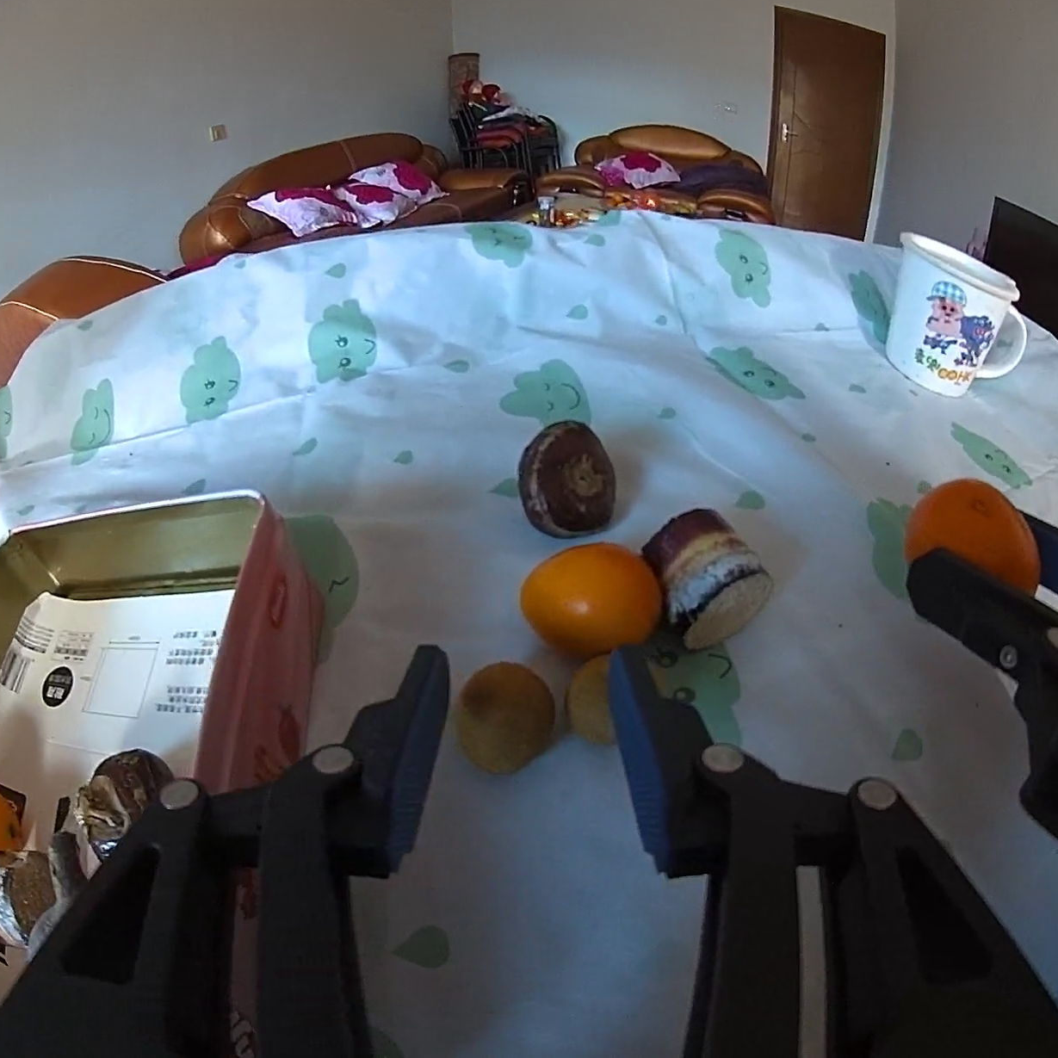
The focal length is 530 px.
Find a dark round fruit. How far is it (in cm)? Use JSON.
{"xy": [566, 479], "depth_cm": 18.3}
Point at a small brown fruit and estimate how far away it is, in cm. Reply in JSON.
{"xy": [504, 714], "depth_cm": 12.4}
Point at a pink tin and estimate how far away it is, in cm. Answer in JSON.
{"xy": [258, 610], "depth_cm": 12.3}
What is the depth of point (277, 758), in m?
0.118
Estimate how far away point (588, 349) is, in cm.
28.6
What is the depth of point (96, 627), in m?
0.161
